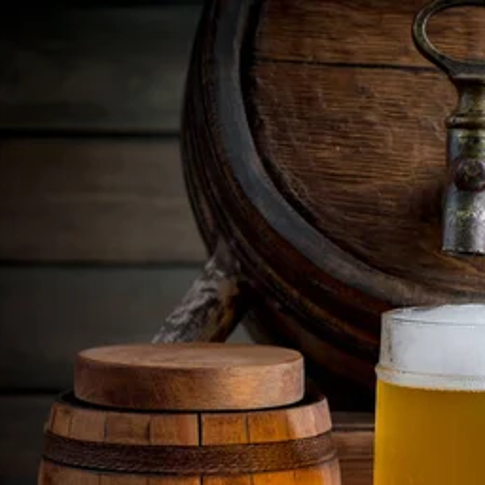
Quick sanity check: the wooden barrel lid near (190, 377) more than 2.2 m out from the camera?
No

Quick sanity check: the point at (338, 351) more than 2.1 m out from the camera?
No

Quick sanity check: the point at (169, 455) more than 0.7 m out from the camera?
Yes

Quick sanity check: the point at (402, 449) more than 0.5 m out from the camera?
Yes

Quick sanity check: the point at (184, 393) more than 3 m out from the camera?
No

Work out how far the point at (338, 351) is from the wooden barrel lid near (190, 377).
177 mm

